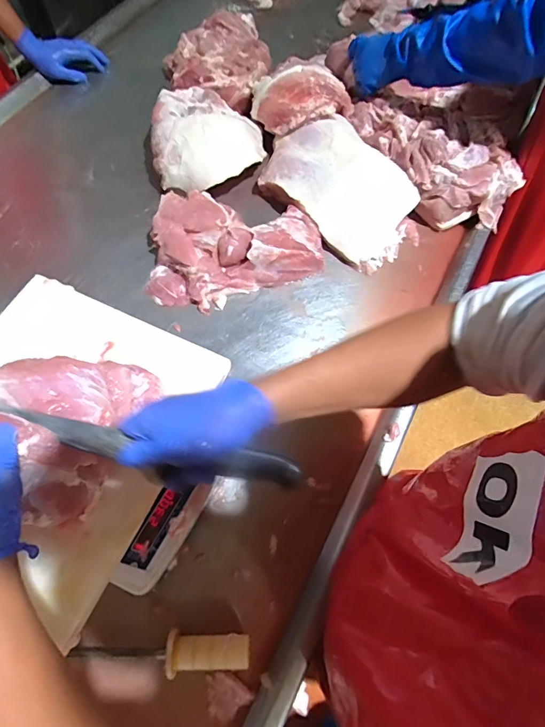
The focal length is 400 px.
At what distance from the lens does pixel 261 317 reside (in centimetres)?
73.6

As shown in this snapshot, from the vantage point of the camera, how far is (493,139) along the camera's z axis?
84.8 centimetres

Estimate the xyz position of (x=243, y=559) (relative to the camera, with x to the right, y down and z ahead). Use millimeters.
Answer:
(-41, 281, 574)

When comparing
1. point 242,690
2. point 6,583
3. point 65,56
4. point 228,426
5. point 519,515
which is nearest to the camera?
point 519,515

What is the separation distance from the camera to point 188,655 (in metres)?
0.505

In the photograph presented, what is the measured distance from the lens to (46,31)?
1.657 metres

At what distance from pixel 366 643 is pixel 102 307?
1.546 feet

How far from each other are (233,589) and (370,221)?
689 mm

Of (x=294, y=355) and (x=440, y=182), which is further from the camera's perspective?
(x=440, y=182)

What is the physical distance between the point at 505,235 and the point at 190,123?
71.3cm

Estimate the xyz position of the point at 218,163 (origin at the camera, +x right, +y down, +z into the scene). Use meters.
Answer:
(-0.107, -0.400, 0.802)

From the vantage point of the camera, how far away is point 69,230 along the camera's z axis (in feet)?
3.664

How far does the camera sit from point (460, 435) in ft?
4.807

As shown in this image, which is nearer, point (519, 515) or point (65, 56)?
point (519, 515)

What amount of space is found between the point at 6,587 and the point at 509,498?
311 mm

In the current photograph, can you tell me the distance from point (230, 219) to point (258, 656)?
2.291 ft

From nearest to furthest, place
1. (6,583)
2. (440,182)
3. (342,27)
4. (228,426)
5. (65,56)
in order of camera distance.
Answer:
(6,583) < (228,426) < (440,182) < (65,56) < (342,27)

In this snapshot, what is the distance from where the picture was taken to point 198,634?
536 millimetres

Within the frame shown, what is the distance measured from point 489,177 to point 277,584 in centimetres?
84.1

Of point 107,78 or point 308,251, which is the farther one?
point 107,78

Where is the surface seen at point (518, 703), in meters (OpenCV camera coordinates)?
(0.117, 0.162, 0.191)

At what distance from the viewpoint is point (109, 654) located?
526 millimetres

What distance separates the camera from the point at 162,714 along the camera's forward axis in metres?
0.500
